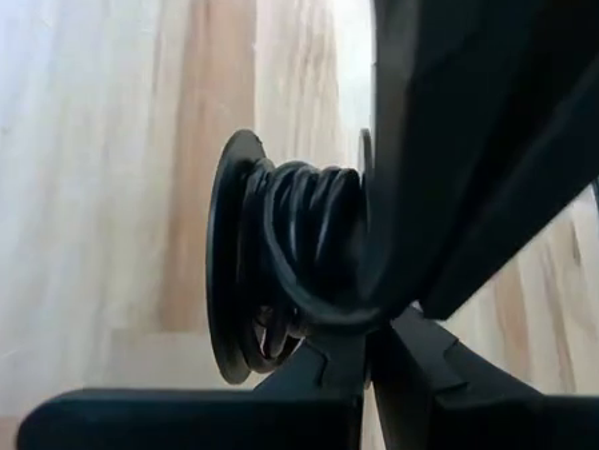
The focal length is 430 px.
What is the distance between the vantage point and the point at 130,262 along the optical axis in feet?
0.431

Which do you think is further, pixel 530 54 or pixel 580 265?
pixel 580 265

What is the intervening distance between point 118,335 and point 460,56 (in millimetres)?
116

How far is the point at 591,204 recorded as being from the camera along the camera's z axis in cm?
34.3

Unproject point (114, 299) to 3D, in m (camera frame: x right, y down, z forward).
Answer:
(-0.053, 0.021, 0.126)

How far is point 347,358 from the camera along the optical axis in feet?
0.221

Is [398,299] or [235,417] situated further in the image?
[398,299]

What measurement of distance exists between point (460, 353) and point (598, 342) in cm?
29.2

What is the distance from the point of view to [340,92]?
0.674 ft

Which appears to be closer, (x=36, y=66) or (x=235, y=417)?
(x=235, y=417)

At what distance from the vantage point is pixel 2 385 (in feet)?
0.350

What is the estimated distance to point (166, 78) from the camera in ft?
0.510

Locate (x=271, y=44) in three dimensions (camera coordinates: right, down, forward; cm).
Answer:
(-1.2, -7.8, 18.9)

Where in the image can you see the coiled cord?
(298, 239)

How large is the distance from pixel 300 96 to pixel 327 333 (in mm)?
136

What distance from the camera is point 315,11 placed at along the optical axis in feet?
0.692

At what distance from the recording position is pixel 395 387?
74mm

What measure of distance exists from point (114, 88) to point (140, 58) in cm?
1.7
